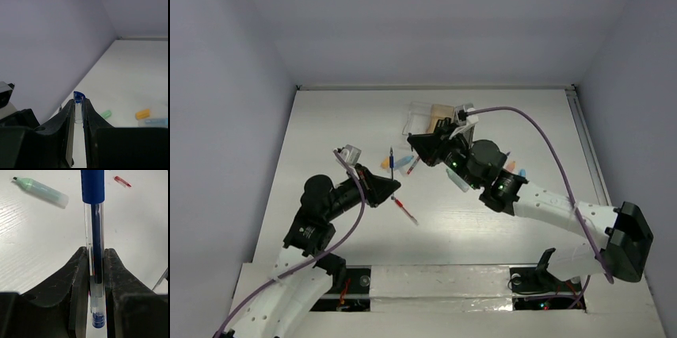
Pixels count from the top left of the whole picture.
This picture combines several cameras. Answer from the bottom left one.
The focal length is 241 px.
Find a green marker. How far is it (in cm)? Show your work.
Pixel: (40, 193)
Edge pixels: (13, 177), (67, 204)
Apparent size = √((67 - 13)² + (204 - 177)²) = 60 px
Real size ≈ 10.5 cm
Distance from the camera = focal length × real size / apparent size = 241 × 10.5 / 60 = 42.2 cm
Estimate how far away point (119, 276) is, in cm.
9.5
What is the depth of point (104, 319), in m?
0.14
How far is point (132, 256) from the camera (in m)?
0.50
